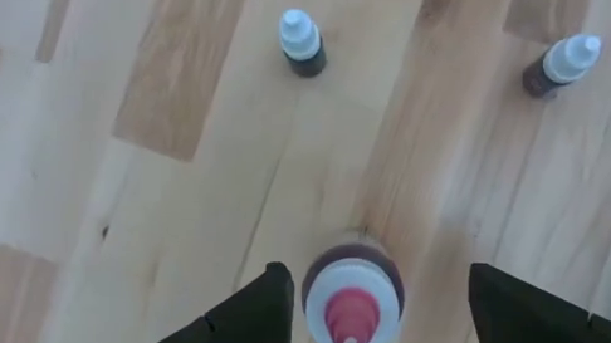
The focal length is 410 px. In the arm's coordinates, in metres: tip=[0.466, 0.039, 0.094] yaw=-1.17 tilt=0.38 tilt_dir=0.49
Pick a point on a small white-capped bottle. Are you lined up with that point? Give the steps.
Small white-capped bottle: at (561, 67)
Going straight down, the gripper lands at: (381, 274)
Offset right in the picture: about 0.080 m
Offset up in the picture: about 0.080 m
Picture right, in the arm's axes = (cos(yaw), sin(yaw)) = (cos(-1.17), sin(-1.17)) = (0.390, -0.921)
Picture up, in the arm's axes = (-sin(yaw), cos(yaw)) = (0.921, 0.390)
Move = offset right * picture right + offset up * picture up = 0.080 * (0.390, -0.921) + 0.080 * (0.921, 0.390) = (0.105, -0.042) m
Goal = tip + move = (0.466, 0.039) + (0.105, -0.042) = (0.571, -0.003) m
Length of the move = sqrt(0.105^2 + (-0.042)^2) = 0.113 m
Lined up (within 0.02 m)? 0.113 >= 0.02, so no
